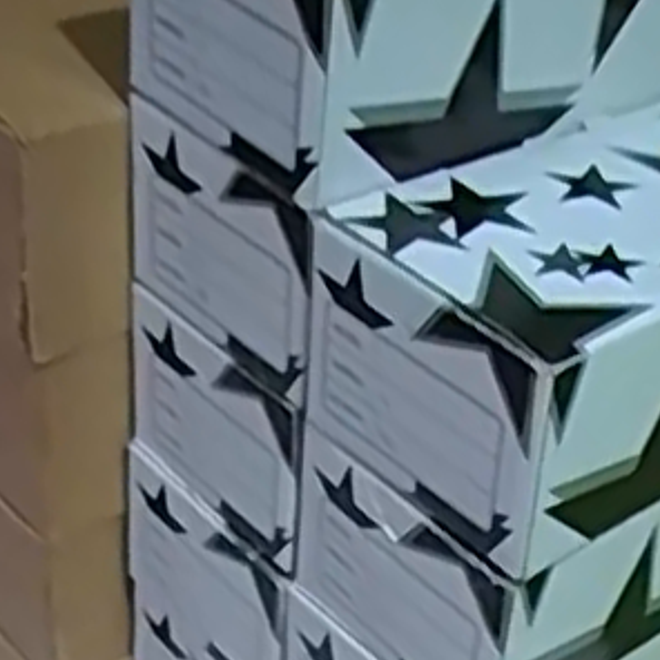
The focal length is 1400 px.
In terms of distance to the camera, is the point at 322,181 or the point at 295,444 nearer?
the point at 322,181

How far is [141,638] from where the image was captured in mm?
779

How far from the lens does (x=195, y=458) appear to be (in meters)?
0.653

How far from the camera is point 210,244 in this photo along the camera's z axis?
57.9 centimetres

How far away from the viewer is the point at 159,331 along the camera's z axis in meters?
0.639

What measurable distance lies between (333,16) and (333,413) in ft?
0.509

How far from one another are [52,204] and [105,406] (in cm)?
11.9

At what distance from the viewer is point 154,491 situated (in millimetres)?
686

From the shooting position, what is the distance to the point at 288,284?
539 millimetres

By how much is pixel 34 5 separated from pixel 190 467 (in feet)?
0.921

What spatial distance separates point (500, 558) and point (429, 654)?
0.083 m

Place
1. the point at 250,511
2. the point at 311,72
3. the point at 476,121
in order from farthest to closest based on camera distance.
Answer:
1. the point at 250,511
2. the point at 476,121
3. the point at 311,72

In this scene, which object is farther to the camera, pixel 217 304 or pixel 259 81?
pixel 217 304

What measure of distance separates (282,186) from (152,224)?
0.104 m

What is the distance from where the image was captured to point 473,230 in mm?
505

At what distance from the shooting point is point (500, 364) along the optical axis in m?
0.458

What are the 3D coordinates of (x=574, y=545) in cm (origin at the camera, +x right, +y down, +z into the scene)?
(8.9, 7.8, 50.1)

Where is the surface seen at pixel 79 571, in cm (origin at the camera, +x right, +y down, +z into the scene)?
(-12.9, 12.5, 73.4)

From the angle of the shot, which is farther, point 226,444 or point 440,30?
point 226,444

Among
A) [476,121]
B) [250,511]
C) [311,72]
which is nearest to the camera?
[311,72]

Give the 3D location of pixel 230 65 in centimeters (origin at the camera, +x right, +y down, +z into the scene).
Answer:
(-3.6, -9.7, 52.7)

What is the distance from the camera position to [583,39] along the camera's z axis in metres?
0.565
